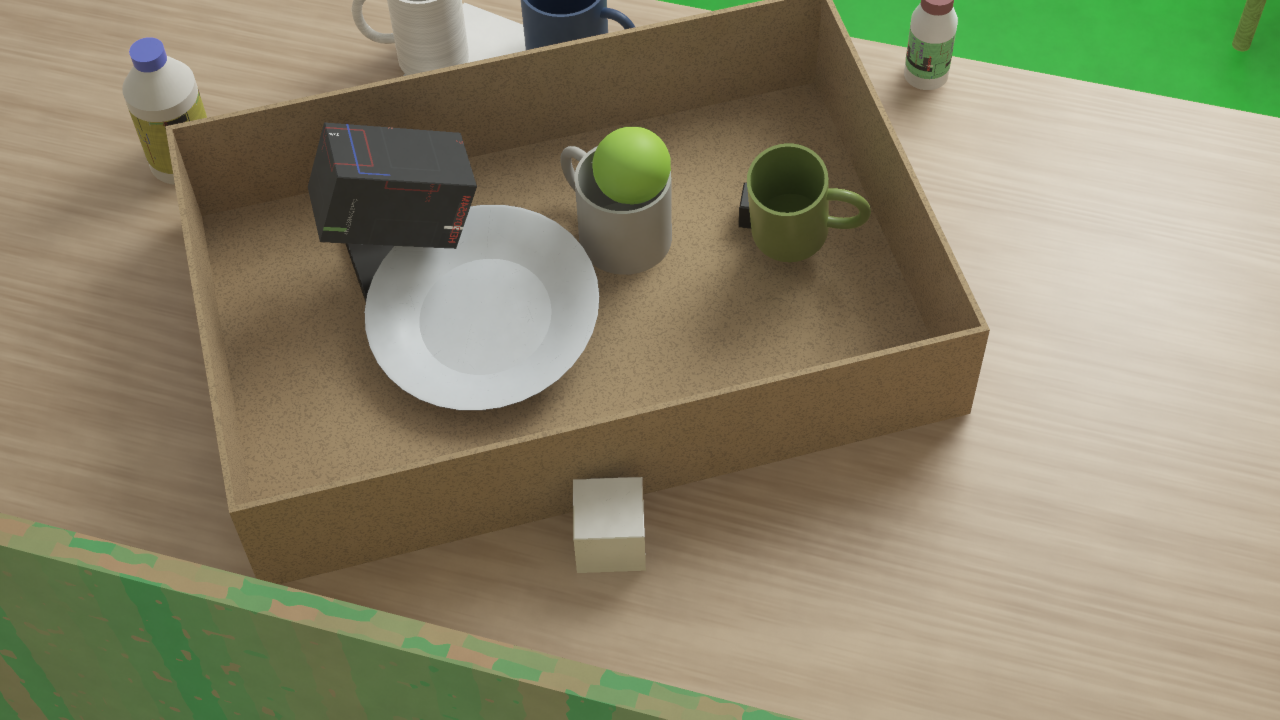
- At what distance from the camera does the mug @ (794, 190) appear in m? Roughly is fine.
- 1.6 m
- At what distance from the camera does the block @ (609, 524) appear in m? Roughly is fine.
- 1.4 m
- At what distance from the camera does the box @ (390, 186) appear in m? Roughly is fine.
- 1.5 m
- At what distance from the camera does the plate @ (484, 311) appear in m? Roughly is fine.
- 1.6 m
